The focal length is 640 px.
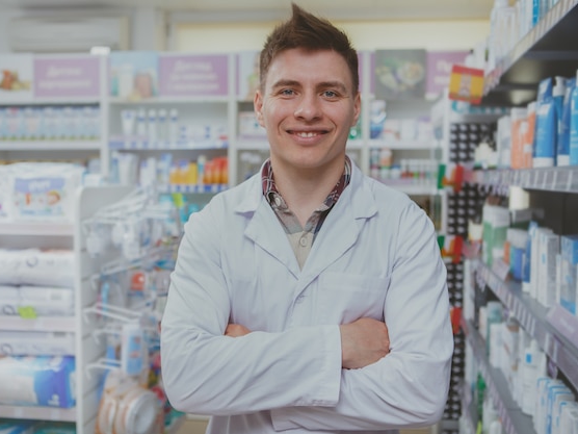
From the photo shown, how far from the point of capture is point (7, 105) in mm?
6685

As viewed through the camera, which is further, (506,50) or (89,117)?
(89,117)

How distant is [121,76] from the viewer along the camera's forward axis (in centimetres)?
624

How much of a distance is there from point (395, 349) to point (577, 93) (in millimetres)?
847

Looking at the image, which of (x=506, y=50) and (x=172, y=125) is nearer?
(x=506, y=50)

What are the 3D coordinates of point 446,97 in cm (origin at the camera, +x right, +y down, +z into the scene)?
(94, -71, 378)

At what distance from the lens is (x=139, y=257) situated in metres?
3.37

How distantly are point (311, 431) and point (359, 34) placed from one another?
7098 mm

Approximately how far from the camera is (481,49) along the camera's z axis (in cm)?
324

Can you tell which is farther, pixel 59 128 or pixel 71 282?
pixel 59 128

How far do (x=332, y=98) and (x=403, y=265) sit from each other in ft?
1.38

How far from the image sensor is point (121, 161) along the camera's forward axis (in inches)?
245

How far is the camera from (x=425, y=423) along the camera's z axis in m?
1.39

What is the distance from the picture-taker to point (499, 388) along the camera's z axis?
2484 millimetres

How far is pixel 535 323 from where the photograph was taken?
1.91 m

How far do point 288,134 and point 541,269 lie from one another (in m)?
1.21

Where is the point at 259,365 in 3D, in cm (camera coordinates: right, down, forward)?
(-6, 31, 133)

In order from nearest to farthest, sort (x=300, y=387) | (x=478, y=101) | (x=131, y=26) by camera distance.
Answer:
1. (x=300, y=387)
2. (x=478, y=101)
3. (x=131, y=26)

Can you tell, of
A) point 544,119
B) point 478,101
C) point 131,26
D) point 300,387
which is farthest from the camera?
point 131,26

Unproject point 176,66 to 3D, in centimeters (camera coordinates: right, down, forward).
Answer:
(-109, -146, 618)

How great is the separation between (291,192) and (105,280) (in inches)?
84.9

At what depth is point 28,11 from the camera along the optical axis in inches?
314

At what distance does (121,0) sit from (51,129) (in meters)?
2.09
